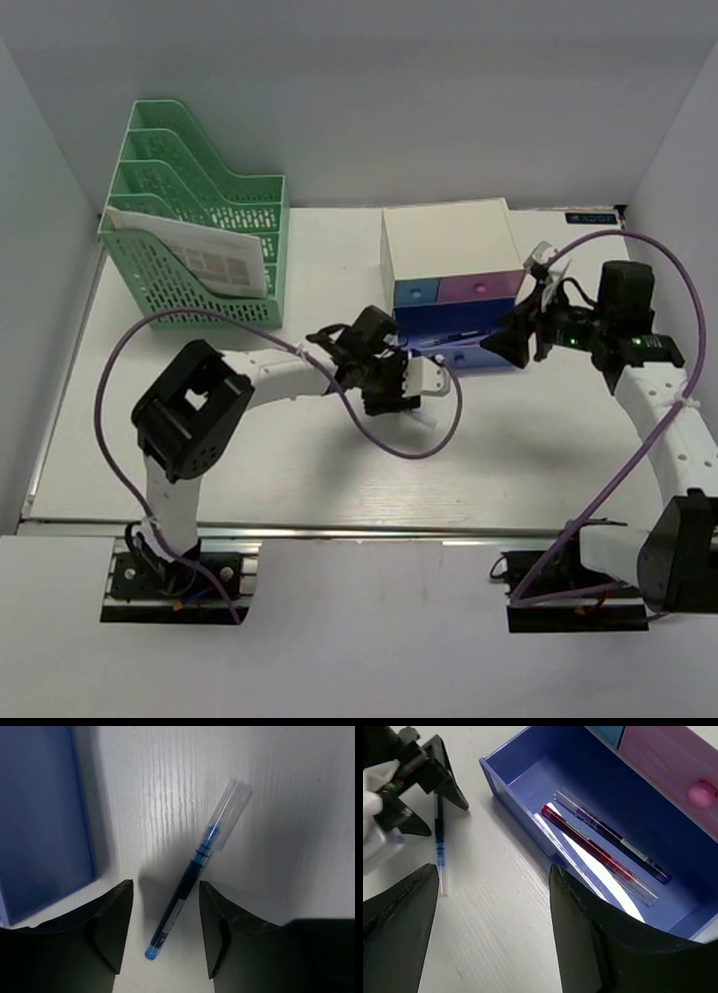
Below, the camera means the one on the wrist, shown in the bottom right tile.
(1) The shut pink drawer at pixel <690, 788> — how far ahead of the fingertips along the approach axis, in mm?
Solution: 97 mm
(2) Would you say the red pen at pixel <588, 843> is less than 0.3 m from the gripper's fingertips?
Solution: Yes
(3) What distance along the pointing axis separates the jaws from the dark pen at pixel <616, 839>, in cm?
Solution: 13.4 cm
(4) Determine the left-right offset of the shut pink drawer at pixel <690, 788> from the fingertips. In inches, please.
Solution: Right 5.3 in
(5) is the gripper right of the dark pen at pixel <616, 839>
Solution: No
